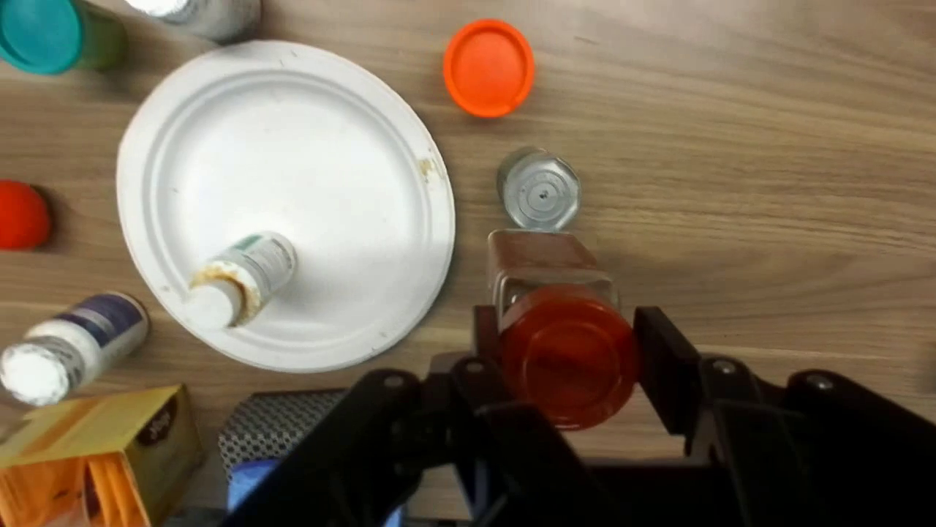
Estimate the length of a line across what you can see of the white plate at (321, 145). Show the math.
True size ≈ 22.2 cm
Opposite edges: (151, 93), (420, 320)
Apparent size = √((420 − 151)² + (320 − 93)²) = 352 px
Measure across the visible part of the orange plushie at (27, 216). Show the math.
True size ≈ 4.3 cm
Opposite edges: (27, 184), (27, 250)
Apparent size = 250 − 184 = 66 px
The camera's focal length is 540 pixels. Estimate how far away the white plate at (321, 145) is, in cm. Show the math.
Depth = focal length × true size ÷ apparent size = 540 × 22.2 ÷ 352 = 34.1 cm
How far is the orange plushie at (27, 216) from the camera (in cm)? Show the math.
Depth = focal length × true size ÷ apparent size = 540 × 4.3 ÷ 66 = 35.2 cm
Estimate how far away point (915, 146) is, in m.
0.37
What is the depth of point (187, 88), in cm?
32.9
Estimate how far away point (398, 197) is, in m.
0.37
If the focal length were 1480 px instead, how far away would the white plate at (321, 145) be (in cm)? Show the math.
Depth = focal length × true size ÷ apparent size = 1480 × 22.2 ÷ 352 = 93.3 cm
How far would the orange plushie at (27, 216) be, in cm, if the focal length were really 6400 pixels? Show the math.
Depth = focal length × true size ÷ apparent size = 6400 × 4.3 ÷ 66 = 417.0 cm
